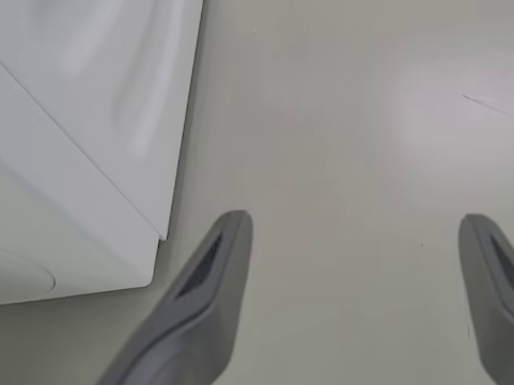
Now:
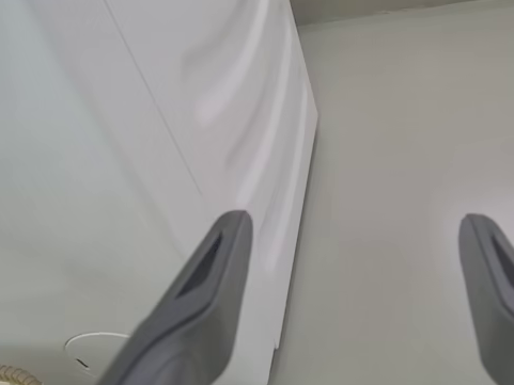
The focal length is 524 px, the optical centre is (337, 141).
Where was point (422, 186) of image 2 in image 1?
[329, 40]
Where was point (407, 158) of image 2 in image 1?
[312, 10]
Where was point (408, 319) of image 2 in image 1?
[314, 190]
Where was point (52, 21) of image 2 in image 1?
out of view
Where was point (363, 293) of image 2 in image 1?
[262, 167]
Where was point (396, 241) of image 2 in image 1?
[300, 105]
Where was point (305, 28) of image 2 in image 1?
out of view
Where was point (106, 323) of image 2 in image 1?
out of view
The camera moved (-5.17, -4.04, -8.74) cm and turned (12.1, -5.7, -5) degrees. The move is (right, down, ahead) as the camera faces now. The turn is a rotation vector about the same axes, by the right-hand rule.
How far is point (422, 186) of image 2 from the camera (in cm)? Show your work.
Same point in image 1: (329, 40)
Lens distortion: small
Corrected for the turn = (329, 40) rotated by (-12.1, 5.7, 5) degrees = (385, 154)
Parallax in x = 385 - 422 = -37 px
Pixels from centre = 385 - 337 = 48 px
Depth = (focal length * move right - pixels from centre * move ahead) / parallax = (524 * (-5.17) - 48 * (-8.74)) / (-37) = (-2709.08 - (-419.52)) / (-37) = -2289.56 / (-37) = 61.9 cm
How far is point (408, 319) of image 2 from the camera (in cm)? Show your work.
Same point in image 1: (314, 190)
Lens distortion: small
Corrected for the turn = (314, 190) rotated by (-12.1, 5.7, 5) degrees = (357, 306)
Parallax in x = 357 - 408 = -51 px
Pixels from centre = 357 - 337 = 20 px
Depth = (focal length * move right - pixels from centre * move ahead) / parallax = (524 * (-5.17) - 20 * (-8.74)) / (-51) = (-2709.08 - (-174.8)) / (-51) = -2534.28 / (-51) = 49.7 cm
